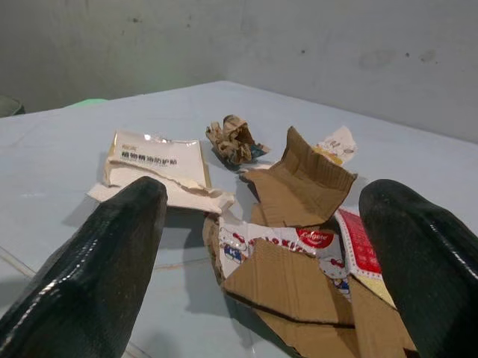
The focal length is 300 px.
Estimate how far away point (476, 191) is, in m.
0.446
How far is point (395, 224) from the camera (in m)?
0.080
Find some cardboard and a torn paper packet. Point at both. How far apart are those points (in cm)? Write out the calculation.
Cardboard: at (302, 189), depth ≈ 31.2 cm
Torn paper packet: at (137, 156), depth ≈ 33.0 cm
Difference across the image ≈ 18.0 cm
Depth difference = 33.0 - 31.2 = 1.8 cm
Distance = √(difference across the image² + depth difference²) = √(18.0² + 1.8²) = 18.1 cm
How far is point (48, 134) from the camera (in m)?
0.395
